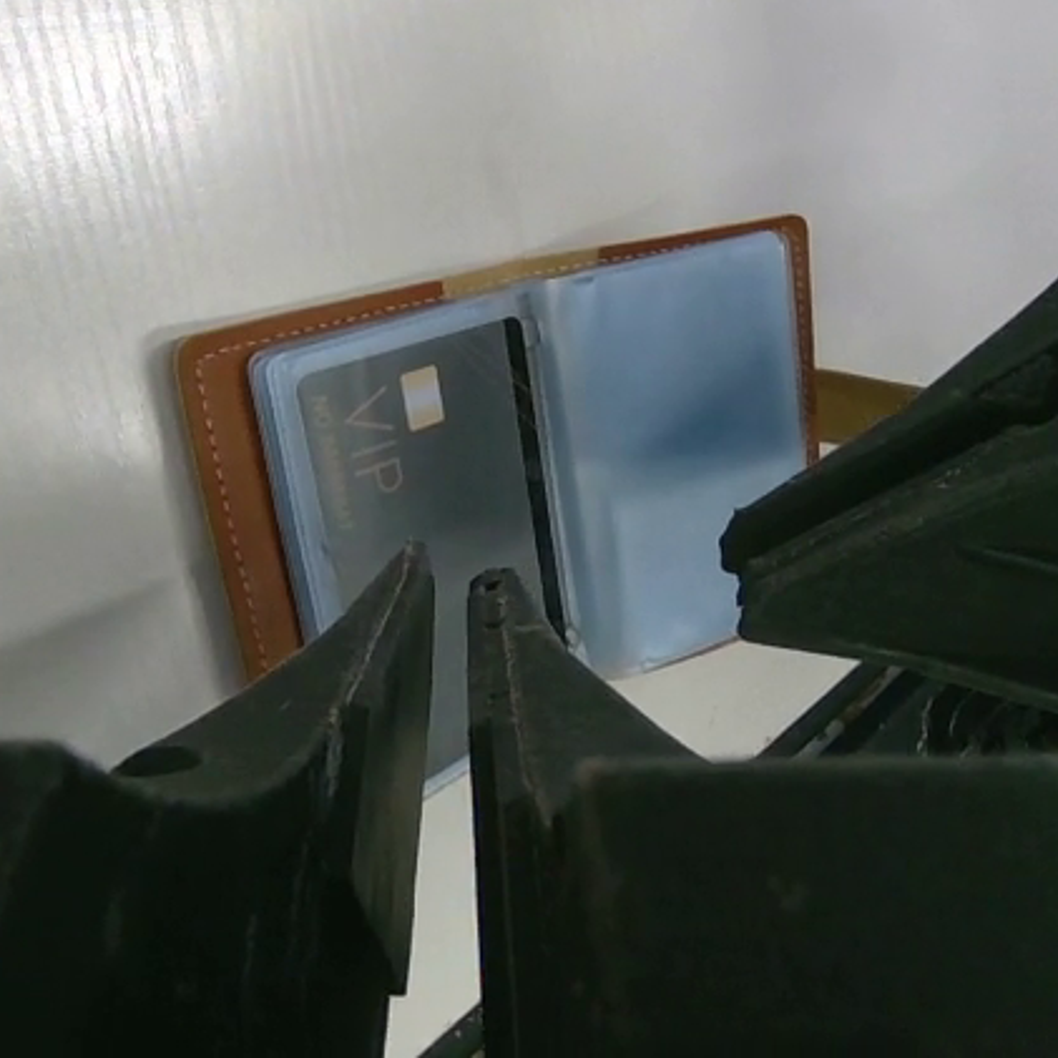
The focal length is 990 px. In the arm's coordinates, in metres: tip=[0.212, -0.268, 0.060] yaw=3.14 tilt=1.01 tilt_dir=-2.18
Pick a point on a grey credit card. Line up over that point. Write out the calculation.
Grey credit card: at (420, 430)
Going straight down, the gripper lands at: (323, 557)
Offset right in the image ~ 0.021 m
Offset up in the image ~ 0.022 m
Image right, in the arm's axes = (cos(yaw), sin(yaw)) = (cos(3.14), sin(3.14)) = (-1.000, 0.002)
Image up, in the arm's axes = (-sin(yaw), cos(yaw)) = (-0.002, -1.000)
Move = offset right * image right + offset up * image up = 0.021 * (-1.000, 0.002) + 0.022 * (-0.002, -1.000) = (-0.021, -0.022) m
Target = tip + move = (0.212, -0.268) + (-0.021, -0.022) = (0.191, -0.290) m
Distance to move = sqrt((-0.021)**2 + (-0.022)**2) = 0.030 m
Already lined up (within 0.02 m)? 0.030 >= 0.02, so no
